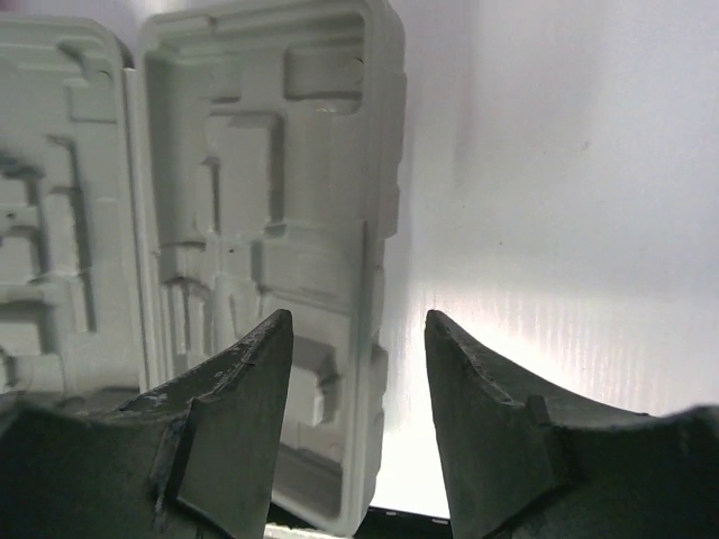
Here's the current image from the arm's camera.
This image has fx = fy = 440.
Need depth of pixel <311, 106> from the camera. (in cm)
16.4 cm

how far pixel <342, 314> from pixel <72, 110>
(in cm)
16.0 cm

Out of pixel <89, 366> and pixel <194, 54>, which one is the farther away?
pixel <89, 366>

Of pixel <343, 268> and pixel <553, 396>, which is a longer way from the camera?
pixel <343, 268>

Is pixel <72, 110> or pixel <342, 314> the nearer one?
pixel <342, 314>

